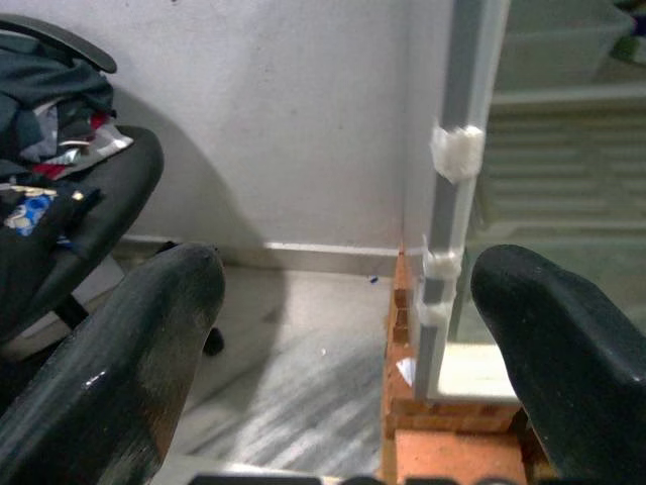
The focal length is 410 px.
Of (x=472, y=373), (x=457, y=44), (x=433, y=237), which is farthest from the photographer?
(x=472, y=373)

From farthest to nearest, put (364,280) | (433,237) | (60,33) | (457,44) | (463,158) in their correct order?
(364,280) > (60,33) > (433,237) > (463,158) > (457,44)

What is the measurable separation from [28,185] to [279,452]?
0.637 meters

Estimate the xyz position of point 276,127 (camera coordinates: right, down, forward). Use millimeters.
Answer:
(-99, -238, 849)

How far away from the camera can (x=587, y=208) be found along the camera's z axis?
0.485 meters

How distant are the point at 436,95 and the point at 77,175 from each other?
611 mm

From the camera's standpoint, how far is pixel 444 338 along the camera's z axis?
501mm

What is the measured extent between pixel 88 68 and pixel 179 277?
790mm

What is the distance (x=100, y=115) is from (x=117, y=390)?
30.88 inches

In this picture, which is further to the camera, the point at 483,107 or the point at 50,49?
the point at 50,49

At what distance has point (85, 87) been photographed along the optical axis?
679mm

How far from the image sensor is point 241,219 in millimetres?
1038

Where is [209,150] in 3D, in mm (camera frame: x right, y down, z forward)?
(-253, -206, 910)

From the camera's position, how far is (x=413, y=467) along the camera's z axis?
2.285 feet

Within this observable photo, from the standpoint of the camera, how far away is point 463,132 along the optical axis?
299mm

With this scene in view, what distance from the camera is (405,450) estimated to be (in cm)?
71.8

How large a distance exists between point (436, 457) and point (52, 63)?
3.031 feet

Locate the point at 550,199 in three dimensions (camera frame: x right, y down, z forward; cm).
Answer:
(28.0, -5.4, 50.4)

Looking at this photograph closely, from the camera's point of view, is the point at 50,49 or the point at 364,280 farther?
the point at 364,280

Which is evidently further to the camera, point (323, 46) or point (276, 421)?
point (276, 421)

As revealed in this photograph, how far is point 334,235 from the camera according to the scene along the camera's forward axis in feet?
3.347

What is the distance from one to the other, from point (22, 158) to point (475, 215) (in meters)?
0.665

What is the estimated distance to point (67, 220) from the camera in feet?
1.924
